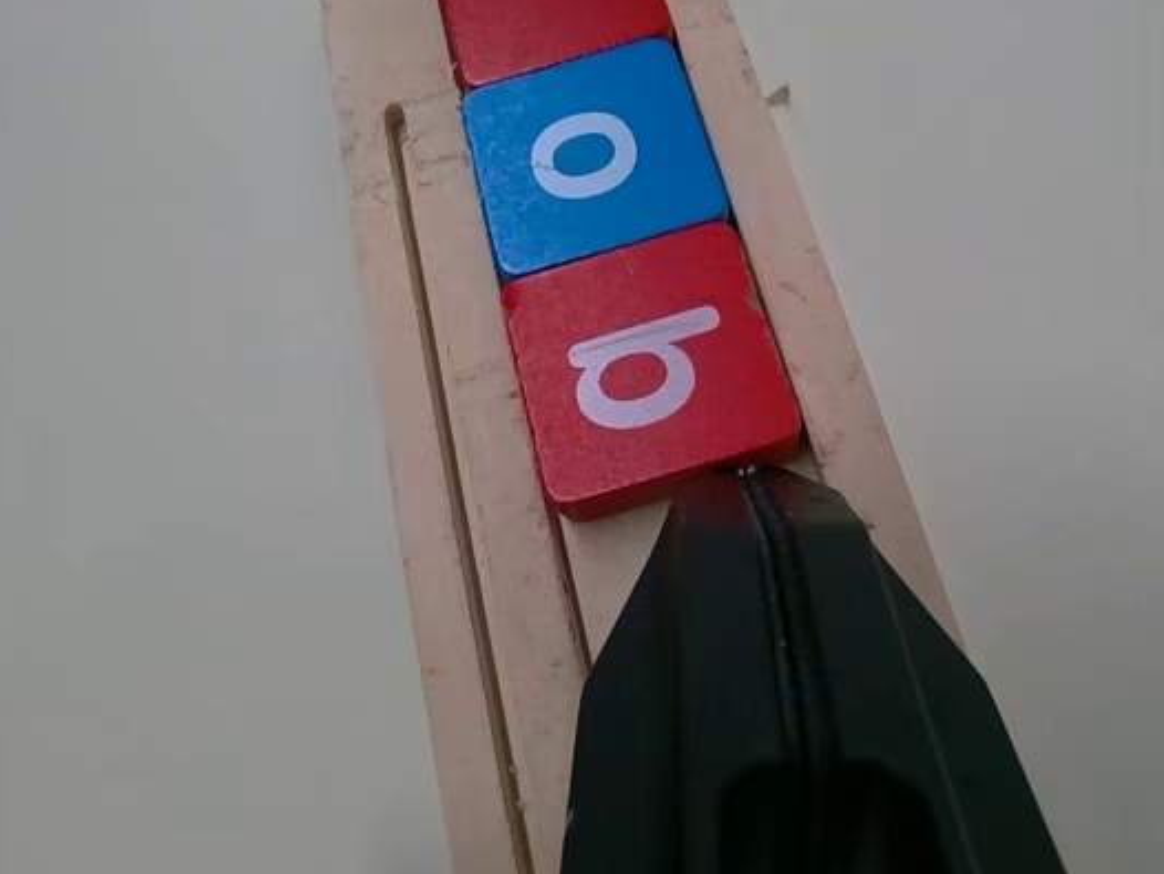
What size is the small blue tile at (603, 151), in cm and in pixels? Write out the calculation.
Physical size: about 3.1 cm
Edge pixels: (482, 187), (701, 123)
Size in the image = sqrt((701 - 482)^2 + (187 - 123)^2) = 228 px
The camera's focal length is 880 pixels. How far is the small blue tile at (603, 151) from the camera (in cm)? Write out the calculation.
Depth = focal length * physical size / size in the image = 880 * 3.1 / 228 = 12.0 cm
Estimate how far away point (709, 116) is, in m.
0.125
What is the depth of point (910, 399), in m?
0.123
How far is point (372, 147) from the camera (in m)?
0.126
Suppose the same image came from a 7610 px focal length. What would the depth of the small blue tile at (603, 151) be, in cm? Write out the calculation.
Depth = focal length * physical size / size in the image = 7610 * 3.1 / 228 = 103.5 cm
